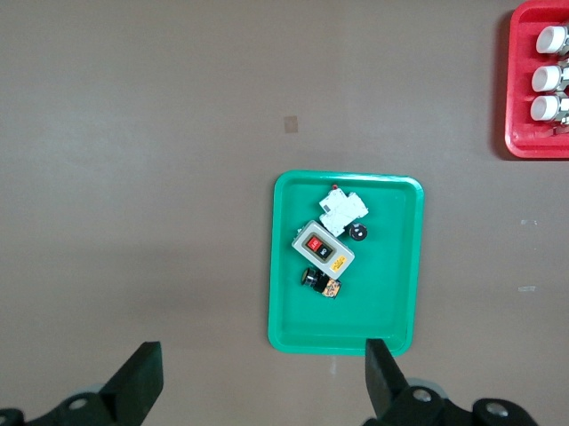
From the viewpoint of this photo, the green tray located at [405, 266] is 63 cm away.
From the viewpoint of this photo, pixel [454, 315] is 65 cm away.
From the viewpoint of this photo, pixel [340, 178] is 61 cm away.
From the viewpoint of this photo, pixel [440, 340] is 65 cm away.
